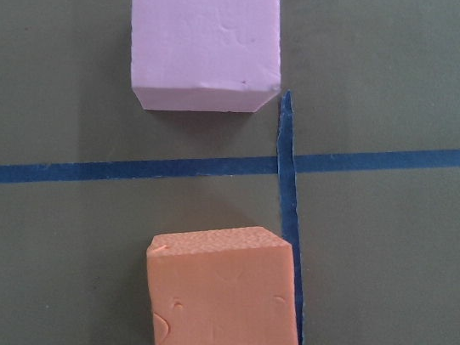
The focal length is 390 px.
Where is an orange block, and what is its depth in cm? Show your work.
Pixel: (220, 285)
Endpoints: (150, 291), (293, 284)
Span in the image = √((293 − 150)² + (291 − 284)²) = 143 px
Physical span ≈ 5.8 cm
Depth = focal length × physical span / span in the image = 390 × 5.8 / 143 = 15.8 cm
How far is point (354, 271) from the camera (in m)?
0.217
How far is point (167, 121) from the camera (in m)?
0.220
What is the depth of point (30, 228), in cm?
21.3
